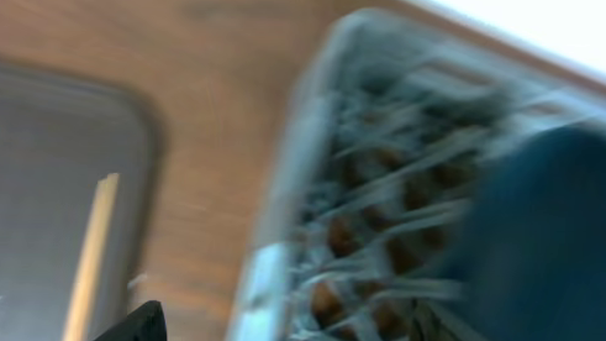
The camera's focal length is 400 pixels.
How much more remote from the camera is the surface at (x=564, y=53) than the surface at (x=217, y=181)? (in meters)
0.119 m

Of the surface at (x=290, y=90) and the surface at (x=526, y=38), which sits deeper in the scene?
the surface at (x=526, y=38)

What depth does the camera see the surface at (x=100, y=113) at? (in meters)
0.306 m

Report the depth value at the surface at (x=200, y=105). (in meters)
0.334 m

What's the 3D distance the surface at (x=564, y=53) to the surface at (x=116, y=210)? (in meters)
0.468 m

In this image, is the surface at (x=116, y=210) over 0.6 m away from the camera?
no

